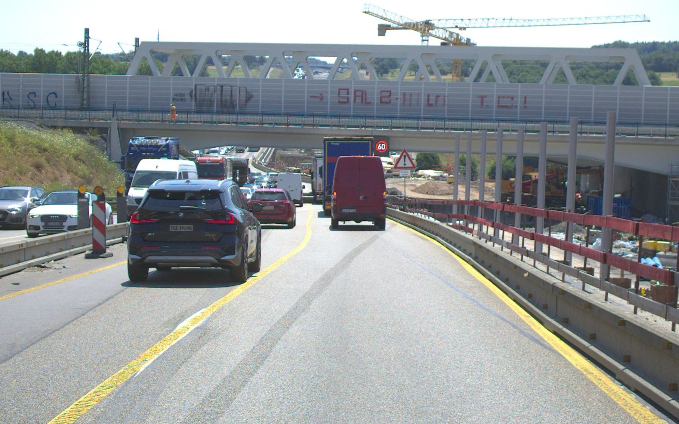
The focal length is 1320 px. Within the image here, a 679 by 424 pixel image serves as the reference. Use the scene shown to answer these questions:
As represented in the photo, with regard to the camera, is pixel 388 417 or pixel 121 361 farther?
pixel 121 361

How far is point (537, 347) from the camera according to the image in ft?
41.6

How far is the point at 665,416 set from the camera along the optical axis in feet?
28.9

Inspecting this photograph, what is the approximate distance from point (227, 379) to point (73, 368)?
135 centimetres

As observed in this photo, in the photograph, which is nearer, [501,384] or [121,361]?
[501,384]

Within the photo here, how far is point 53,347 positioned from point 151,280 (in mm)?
8219

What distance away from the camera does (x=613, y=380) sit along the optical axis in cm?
1046

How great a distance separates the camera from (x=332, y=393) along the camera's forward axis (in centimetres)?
973

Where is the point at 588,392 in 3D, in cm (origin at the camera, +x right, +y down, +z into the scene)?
(185, 133, 984)

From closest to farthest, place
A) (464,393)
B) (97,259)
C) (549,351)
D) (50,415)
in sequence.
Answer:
1. (50,415)
2. (464,393)
3. (549,351)
4. (97,259)

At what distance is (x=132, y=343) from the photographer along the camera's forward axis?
12525 millimetres

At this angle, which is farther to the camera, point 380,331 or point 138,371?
point 380,331

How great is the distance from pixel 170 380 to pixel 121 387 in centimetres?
42

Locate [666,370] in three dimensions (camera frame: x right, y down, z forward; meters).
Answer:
(2.34, 1.13, 9.44)

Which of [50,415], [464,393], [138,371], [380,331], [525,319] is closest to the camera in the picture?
[50,415]

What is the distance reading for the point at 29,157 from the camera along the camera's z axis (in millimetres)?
78995

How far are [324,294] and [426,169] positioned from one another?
47.7m

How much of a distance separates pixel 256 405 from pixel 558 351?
160 inches

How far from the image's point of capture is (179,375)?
10493 millimetres

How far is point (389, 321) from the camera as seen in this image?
14.8 meters

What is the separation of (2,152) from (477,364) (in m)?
66.7

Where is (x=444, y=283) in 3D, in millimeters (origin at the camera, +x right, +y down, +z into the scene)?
(1649, 1117, 20845)

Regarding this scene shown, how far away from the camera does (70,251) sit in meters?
26.7
